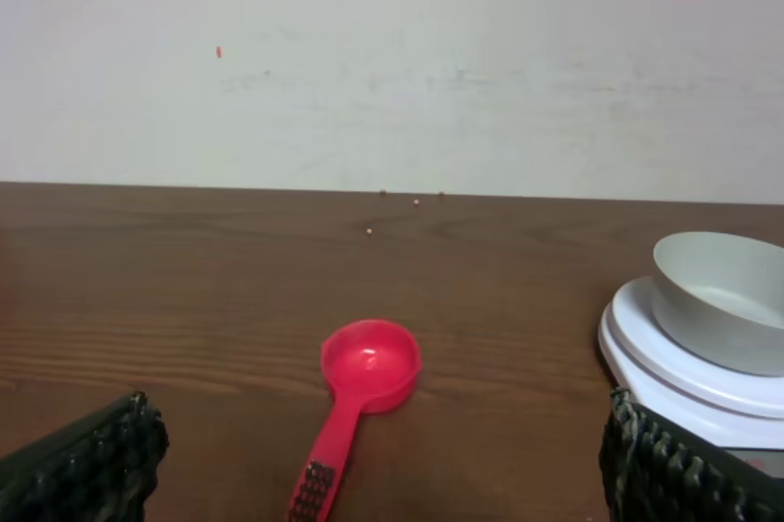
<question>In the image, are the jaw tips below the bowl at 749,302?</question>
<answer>Yes.</answer>
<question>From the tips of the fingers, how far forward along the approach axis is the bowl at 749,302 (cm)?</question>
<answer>Roughly 23.0 centimeters ahead of the tips.</answer>
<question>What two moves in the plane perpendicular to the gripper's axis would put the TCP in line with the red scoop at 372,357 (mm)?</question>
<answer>Shift 10 millimeters left and 132 millimeters down.</answer>
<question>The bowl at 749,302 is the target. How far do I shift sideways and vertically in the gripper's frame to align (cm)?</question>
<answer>To line the gripper up with the bowl at 749,302 in its own frame, it should move 27.1 centimeters right and 10.9 centimeters down.</answer>
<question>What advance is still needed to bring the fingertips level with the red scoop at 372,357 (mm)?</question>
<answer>Around 195 millimeters forward.</answer>
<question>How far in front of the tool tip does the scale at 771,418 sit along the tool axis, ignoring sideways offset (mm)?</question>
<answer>Something like 139 millimeters.</answer>
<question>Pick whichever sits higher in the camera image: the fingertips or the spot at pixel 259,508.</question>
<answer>In the camera image, the fingertips appear higher than the spot at pixel 259,508.</answer>
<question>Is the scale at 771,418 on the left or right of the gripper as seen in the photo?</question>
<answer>Right.</answer>
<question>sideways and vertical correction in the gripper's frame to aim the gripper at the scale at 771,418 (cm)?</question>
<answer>The gripper should go 23.0 centimeters right and 13.5 centimeters down.</answer>
